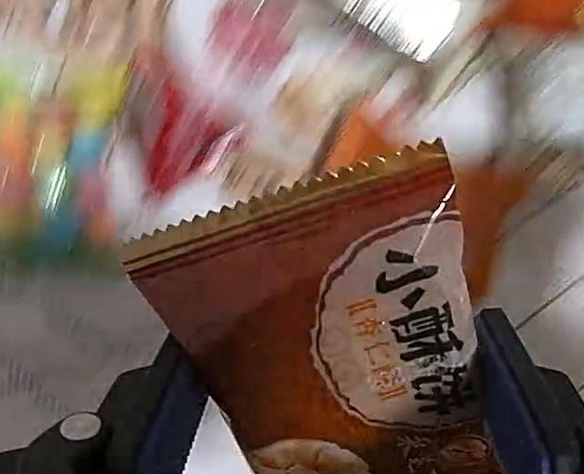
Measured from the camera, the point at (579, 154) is 27.1cm away.
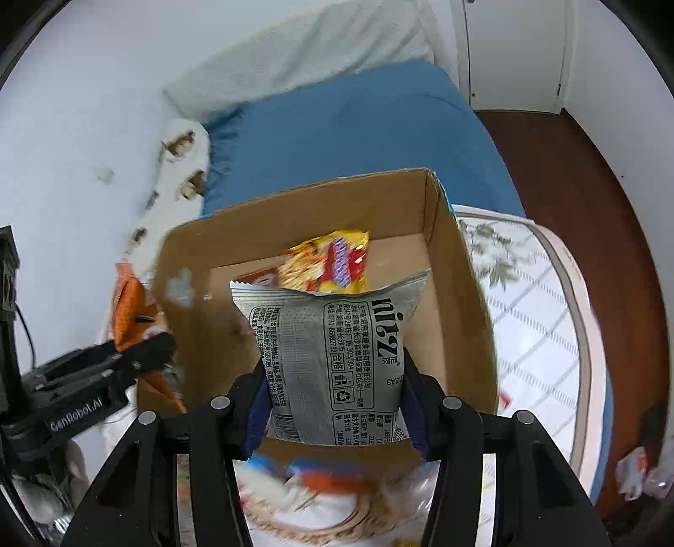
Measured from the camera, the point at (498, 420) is 6.6cm away.
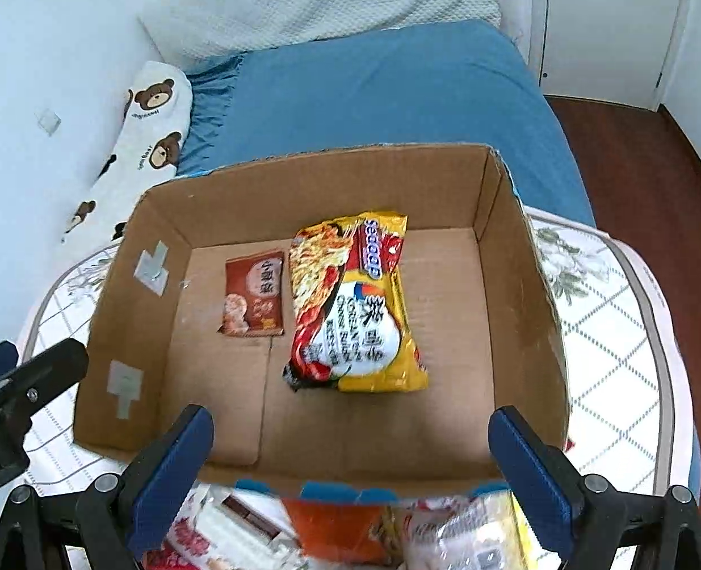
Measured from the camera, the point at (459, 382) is 27.3cm away.
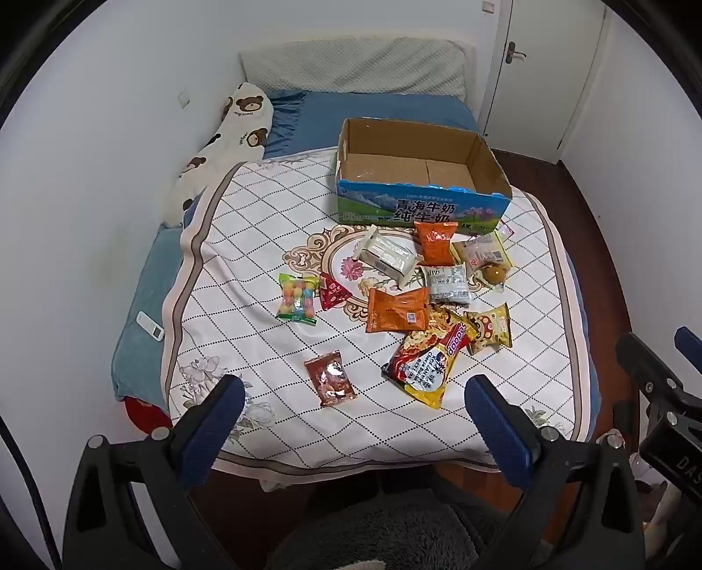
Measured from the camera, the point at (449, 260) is 49.7cm away.
